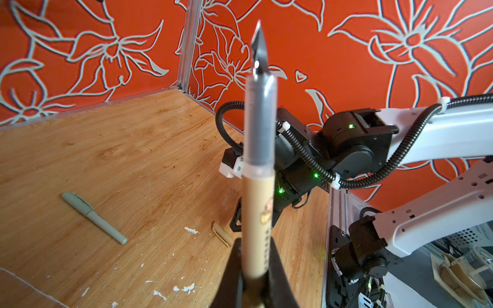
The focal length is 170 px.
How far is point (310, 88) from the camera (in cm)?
57.9
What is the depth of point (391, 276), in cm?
46.3
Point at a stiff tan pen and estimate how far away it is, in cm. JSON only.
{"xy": [261, 93], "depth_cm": 5.4}
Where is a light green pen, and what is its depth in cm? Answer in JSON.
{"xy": [72, 198], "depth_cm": 30.2}
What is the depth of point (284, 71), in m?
0.591
